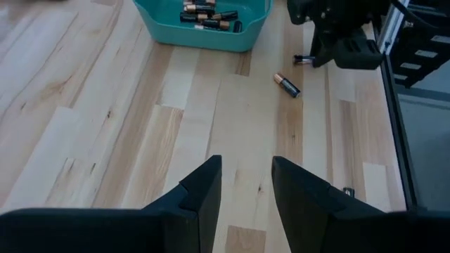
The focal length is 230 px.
[request] Suppose a calibration error shifted a marker from the coppery battery at (x=186, y=17) to the dark-and-copper cylindrical battery at (x=280, y=79). In which direction is the shift, left or right?
[reply] right
[request] In which direction, rightward or leftward from the camera, would a sideways sweep of the dark-and-copper cylindrical battery at (x=280, y=79) bring it into contact with the black-and-copper battery at (x=200, y=10)?
[reply] leftward
[request] In a top-to-bottom list of what's in the photo, would the dark-and-copper cylindrical battery at (x=280, y=79) be placed ahead of the coppery battery at (x=186, y=17)?
[reply] no
